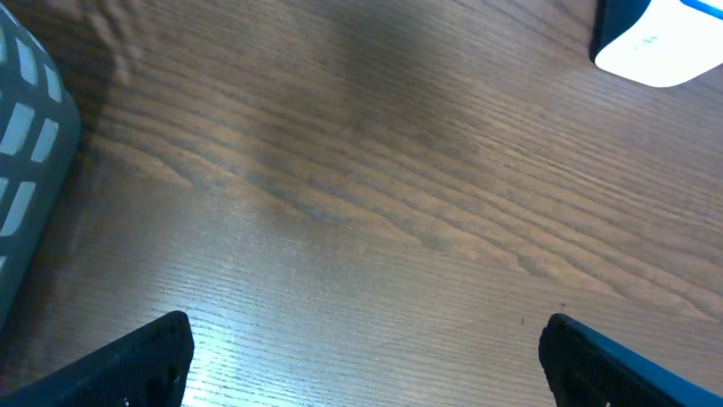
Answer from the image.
What is the current distance between the fingertips and the white barcode scanner? I need it in inches. Tell me briefly.
About 12.7 inches from the white barcode scanner.

